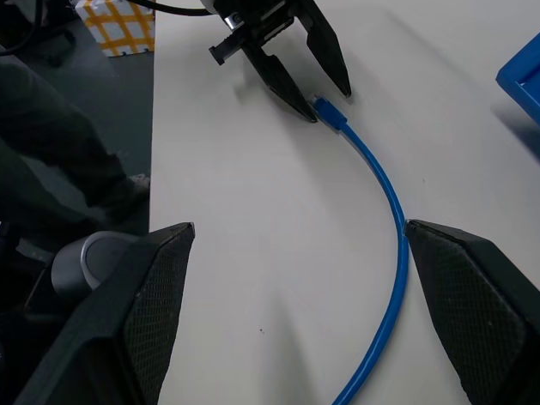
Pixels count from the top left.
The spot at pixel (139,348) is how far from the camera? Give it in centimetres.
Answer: roughly 6 cm
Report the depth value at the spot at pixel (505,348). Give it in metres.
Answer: roughly 0.06 m
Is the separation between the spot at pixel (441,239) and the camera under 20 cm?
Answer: yes
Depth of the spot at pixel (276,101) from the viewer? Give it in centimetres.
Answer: roughly 26 cm
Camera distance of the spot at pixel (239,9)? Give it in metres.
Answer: roughly 0.22 m
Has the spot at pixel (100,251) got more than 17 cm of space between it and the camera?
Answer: yes
